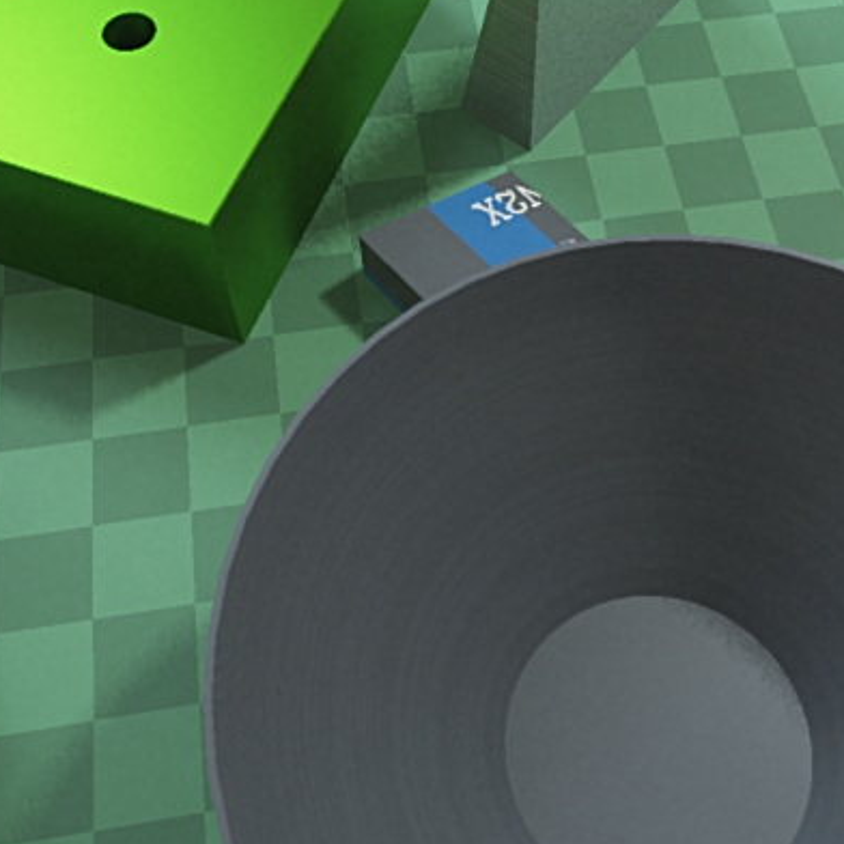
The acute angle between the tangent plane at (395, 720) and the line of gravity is 39°.
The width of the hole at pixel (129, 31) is 13mm.
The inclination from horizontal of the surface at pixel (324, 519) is 60°.
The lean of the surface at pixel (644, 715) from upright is 90°.
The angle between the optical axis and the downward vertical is 27°.
